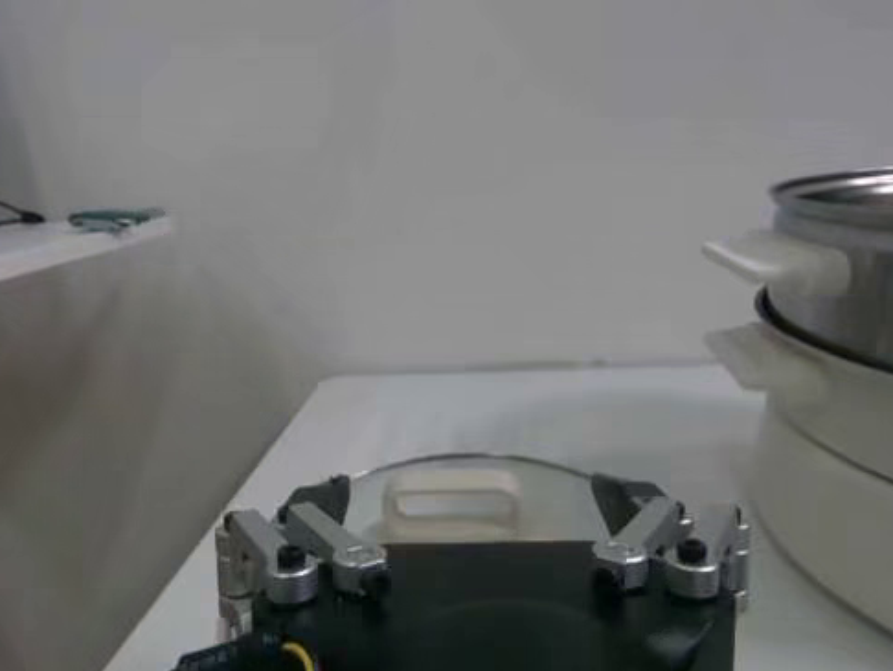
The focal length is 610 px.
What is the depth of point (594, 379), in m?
0.661
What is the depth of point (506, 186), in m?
0.649
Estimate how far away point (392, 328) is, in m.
0.712
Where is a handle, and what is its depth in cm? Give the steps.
Location: (772, 260)
Endpoints: (707, 244), (850, 277)
Apparent size = √((850 - 707)² + (277 - 244)²) = 147 px
Real size ≈ 7.8 cm
Depth = focal length · real size / apparent size = 610 · 7.8 / 147 = 32.4 cm
